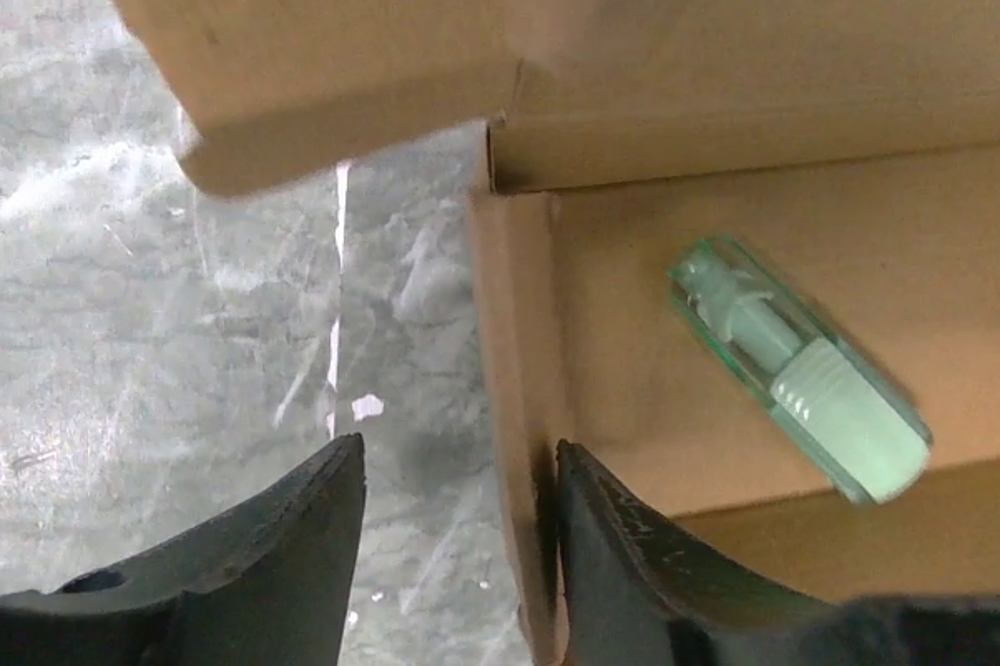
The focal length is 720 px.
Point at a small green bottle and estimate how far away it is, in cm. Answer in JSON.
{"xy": [851, 422], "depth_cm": 16.8}
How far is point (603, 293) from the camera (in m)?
0.18
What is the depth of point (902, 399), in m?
0.18
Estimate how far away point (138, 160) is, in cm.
15.5
